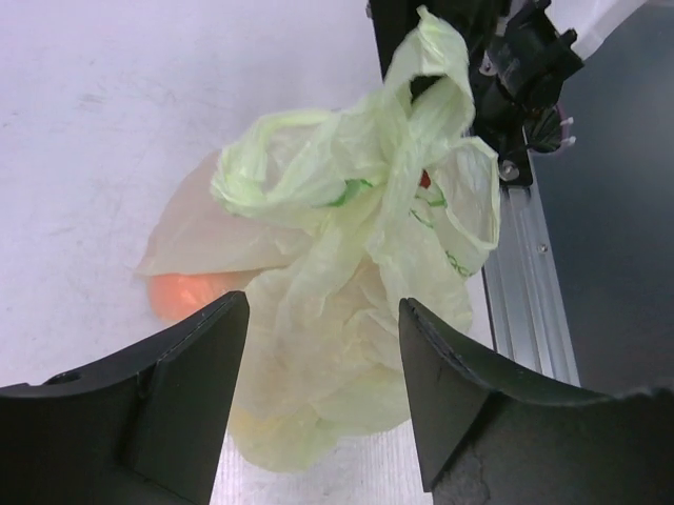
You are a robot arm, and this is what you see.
Distance from the fingertips to the plastic bag @ [329, 288]: 101mm.
